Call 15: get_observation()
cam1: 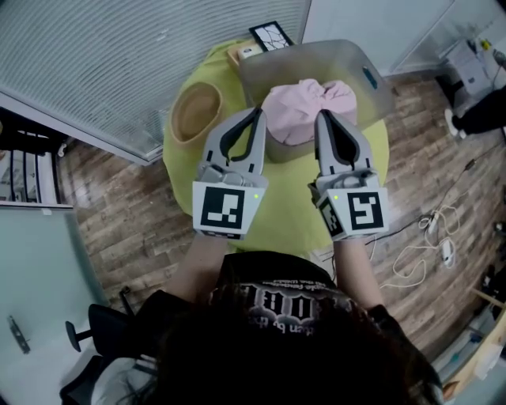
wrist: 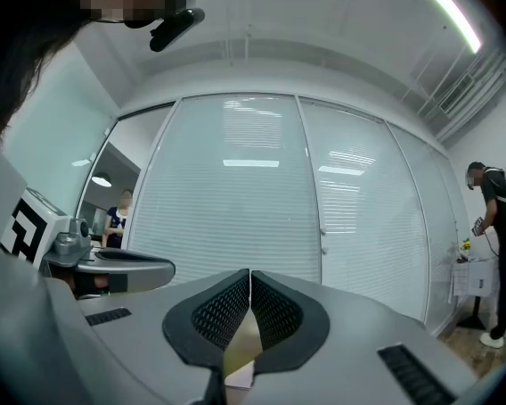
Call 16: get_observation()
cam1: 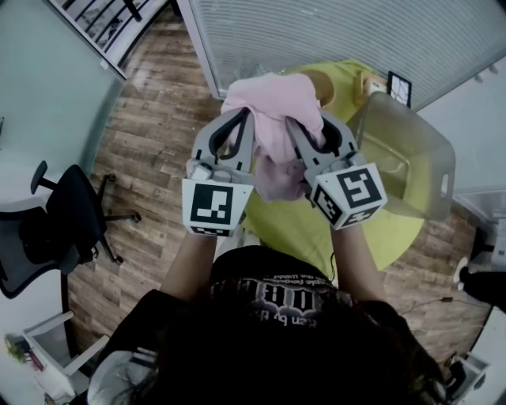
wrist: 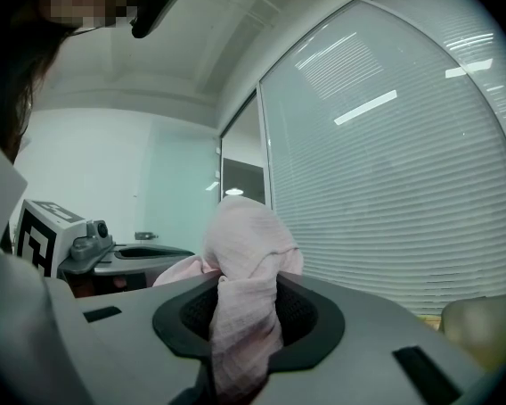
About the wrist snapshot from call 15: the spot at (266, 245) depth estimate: 24.6 inches
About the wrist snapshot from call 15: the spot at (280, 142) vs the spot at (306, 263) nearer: The spot at (306, 263)
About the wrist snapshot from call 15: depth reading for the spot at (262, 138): 32.9 inches
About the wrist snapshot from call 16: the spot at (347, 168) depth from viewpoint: 18.3 inches
